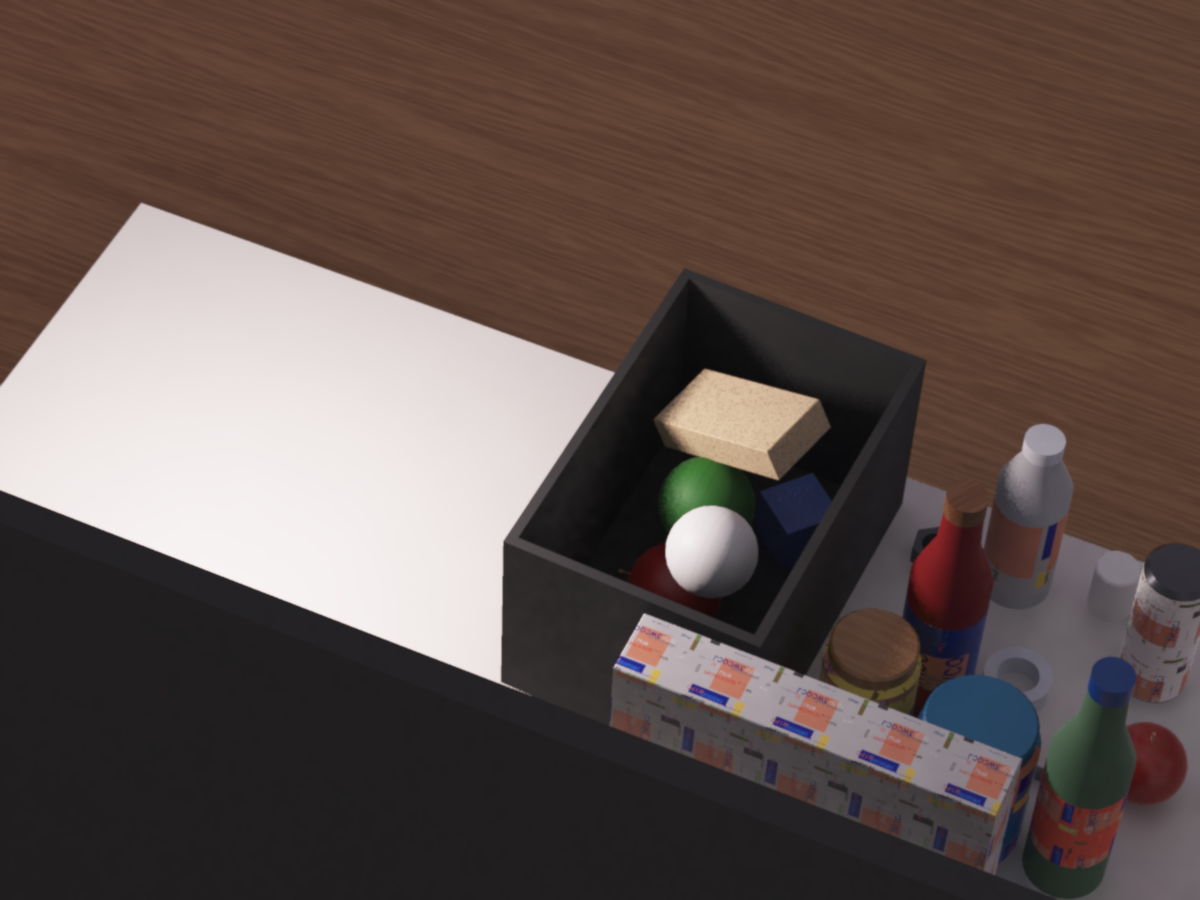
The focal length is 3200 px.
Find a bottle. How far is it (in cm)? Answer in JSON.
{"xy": [1083, 788], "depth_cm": 218.0}
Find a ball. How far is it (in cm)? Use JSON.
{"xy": [712, 552], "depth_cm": 228.6}
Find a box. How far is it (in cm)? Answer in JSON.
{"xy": [742, 423], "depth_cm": 234.1}
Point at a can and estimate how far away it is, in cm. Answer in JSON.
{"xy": [1164, 622], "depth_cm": 232.0}
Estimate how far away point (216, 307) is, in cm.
262.3
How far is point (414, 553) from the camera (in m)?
2.466
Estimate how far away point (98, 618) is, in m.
1.770
